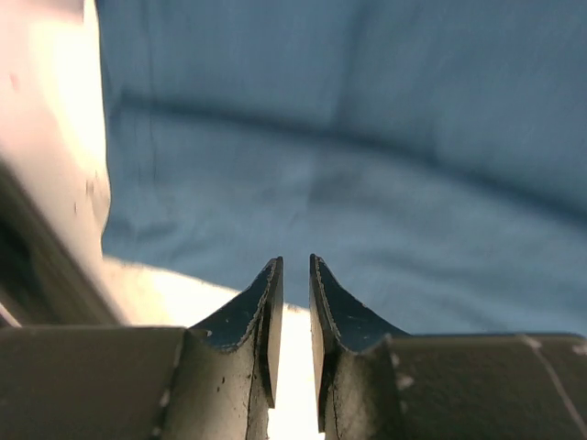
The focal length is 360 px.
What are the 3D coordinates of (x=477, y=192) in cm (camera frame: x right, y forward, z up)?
(8.4, 16.8, 1.3)

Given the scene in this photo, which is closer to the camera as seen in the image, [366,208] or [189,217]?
[366,208]

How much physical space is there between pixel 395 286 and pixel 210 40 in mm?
158

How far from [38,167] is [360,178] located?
18.0cm

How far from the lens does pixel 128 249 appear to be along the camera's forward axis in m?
0.23

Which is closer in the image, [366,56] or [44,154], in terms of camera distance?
[366,56]

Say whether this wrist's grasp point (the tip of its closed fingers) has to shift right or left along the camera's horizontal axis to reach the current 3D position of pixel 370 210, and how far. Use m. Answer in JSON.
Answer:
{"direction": "right", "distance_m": 0.038}

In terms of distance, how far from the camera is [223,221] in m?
0.20

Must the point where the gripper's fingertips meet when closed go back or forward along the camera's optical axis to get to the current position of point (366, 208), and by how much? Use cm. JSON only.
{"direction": "forward", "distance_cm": 3.3}

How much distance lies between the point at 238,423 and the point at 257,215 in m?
0.14

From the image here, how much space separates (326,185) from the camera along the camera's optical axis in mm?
179

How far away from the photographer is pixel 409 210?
0.588 feet

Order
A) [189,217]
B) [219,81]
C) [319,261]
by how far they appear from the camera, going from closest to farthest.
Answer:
1. [319,261]
2. [219,81]
3. [189,217]

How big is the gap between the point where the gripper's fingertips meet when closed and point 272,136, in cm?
6.3

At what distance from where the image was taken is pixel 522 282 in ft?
0.63

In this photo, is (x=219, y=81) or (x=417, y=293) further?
(x=417, y=293)

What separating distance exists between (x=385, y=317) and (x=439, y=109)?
0.427 feet

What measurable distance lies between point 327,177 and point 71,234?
0.17m

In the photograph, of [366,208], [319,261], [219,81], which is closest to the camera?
[319,261]

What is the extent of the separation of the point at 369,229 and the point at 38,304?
22.1 centimetres

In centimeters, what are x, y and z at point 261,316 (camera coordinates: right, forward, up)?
(-0.9, 8.6, -2.3)

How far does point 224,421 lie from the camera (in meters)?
0.05

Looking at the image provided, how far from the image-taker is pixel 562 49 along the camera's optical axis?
0.13 m

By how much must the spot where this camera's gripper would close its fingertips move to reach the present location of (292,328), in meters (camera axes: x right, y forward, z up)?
(-0.003, 0.095, -0.054)

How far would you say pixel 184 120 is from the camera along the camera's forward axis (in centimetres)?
17.2

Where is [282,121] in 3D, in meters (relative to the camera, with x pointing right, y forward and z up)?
(-0.008, 0.164, 0.046)

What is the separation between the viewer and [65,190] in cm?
20.8
